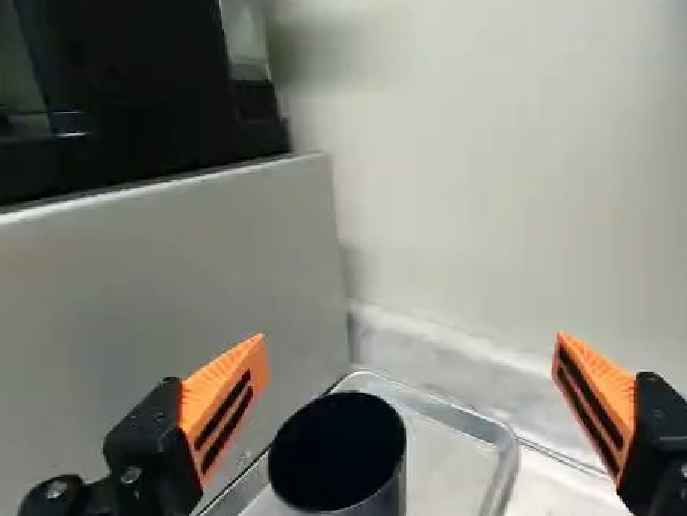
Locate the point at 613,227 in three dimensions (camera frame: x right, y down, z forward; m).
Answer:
(0.251, -0.029, 0.300)

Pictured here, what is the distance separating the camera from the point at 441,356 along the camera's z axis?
45.0 cm

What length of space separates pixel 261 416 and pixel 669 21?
498 millimetres

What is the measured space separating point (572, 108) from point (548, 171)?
0.192 feet

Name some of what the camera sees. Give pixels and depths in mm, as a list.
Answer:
- pale wall (515, 111): 324 mm
- tray (498, 475): 350 mm

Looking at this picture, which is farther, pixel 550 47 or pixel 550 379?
pixel 550 379

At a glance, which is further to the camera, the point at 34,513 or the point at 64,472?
the point at 64,472

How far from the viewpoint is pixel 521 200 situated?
34.7 cm

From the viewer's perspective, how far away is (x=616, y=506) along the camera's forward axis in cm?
31.0

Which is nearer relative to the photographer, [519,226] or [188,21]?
[188,21]

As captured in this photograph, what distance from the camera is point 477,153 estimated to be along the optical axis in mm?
361

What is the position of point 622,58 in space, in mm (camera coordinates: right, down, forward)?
(225, -163, 258)

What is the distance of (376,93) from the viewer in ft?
1.356

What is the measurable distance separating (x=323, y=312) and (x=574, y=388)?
0.317m

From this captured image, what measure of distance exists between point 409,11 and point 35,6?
29.0 centimetres

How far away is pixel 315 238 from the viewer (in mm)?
402

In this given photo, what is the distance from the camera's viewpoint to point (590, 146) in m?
0.292

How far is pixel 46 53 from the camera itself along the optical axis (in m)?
0.249
